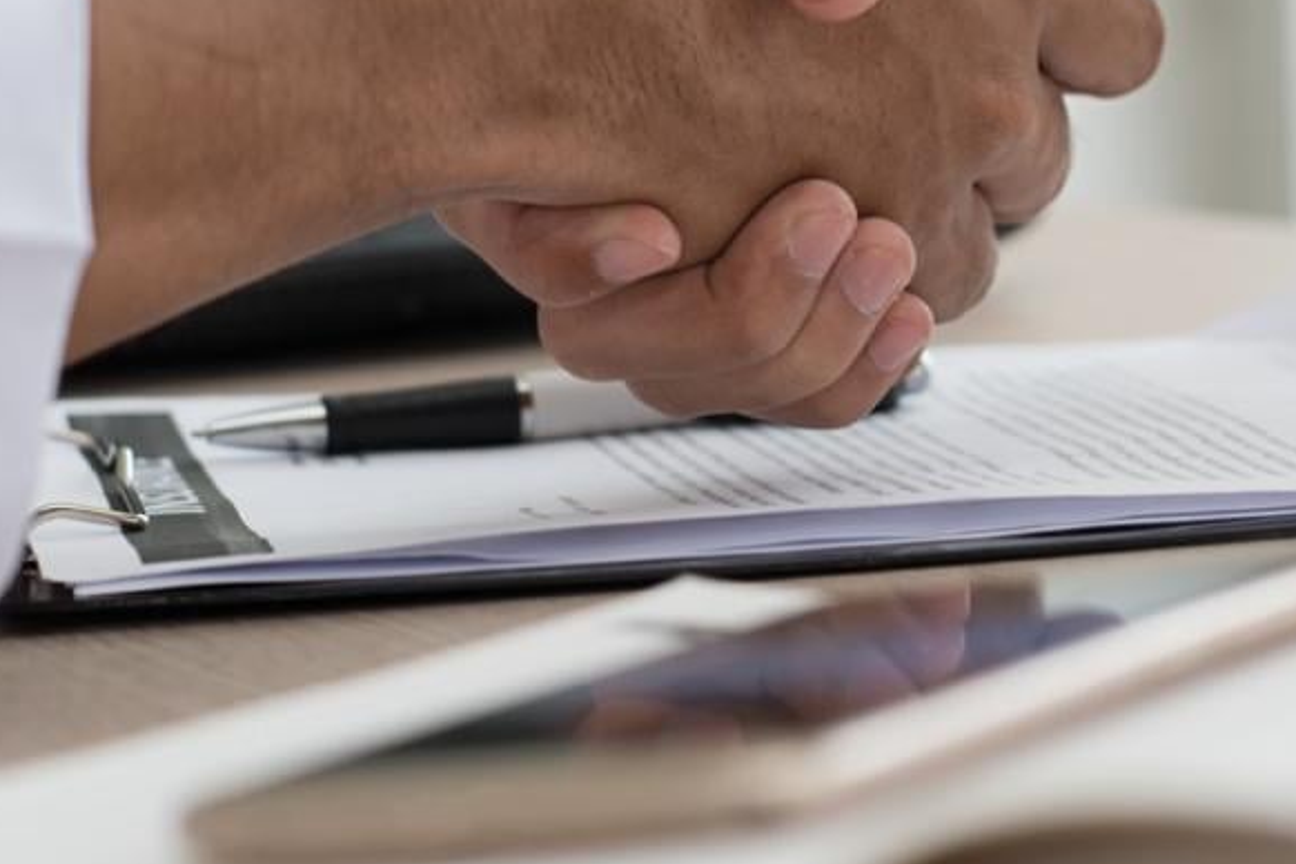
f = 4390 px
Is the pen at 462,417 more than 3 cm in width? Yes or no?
no
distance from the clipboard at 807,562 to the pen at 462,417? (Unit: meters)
0.112 m
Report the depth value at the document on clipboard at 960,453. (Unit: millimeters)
700 mm
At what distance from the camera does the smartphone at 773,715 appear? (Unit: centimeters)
47.8 cm
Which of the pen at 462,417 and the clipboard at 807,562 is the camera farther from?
the pen
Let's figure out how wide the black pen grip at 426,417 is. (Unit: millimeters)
11 mm
